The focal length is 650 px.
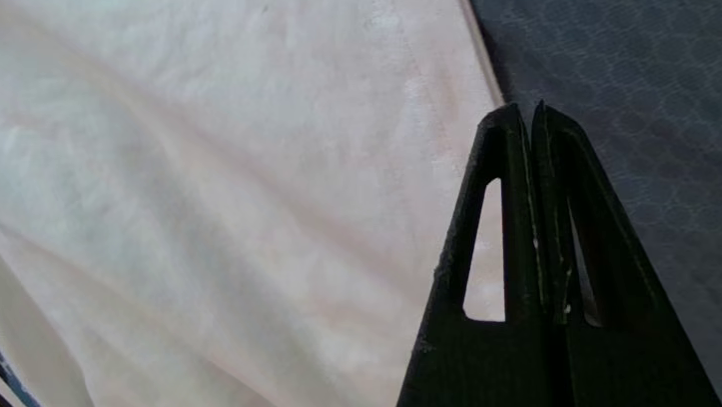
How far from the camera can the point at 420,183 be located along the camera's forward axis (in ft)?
0.647

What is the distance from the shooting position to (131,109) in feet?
0.808

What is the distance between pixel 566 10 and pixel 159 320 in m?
0.195

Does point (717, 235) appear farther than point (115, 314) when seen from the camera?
No

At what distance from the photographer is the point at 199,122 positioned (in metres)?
0.230

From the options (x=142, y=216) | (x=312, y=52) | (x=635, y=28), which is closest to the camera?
(x=635, y=28)

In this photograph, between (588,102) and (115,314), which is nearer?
(588,102)

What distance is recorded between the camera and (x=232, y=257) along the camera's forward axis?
242 mm

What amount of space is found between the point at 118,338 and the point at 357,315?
0.358ft

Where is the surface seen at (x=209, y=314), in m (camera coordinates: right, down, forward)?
(-0.055, 0.041, 0.257)

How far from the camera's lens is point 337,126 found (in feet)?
0.665

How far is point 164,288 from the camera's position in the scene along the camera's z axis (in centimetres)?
26.2

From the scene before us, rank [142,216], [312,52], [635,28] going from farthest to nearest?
[142,216]
[312,52]
[635,28]

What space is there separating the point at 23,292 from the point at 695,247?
11.58 inches

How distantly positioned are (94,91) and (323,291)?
11.3 cm

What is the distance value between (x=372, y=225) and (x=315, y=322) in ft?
0.165

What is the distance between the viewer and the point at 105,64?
0.804 ft

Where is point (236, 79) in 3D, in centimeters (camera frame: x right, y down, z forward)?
(-4.0, -4.1, 21.6)

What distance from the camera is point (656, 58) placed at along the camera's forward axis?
15.3 centimetres

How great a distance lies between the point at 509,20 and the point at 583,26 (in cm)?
2.0

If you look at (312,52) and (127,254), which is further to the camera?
(127,254)

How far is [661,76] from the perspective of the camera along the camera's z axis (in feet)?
0.505

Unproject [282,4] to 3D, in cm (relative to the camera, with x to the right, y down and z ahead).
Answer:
(-2.4, -6.1, 19.8)
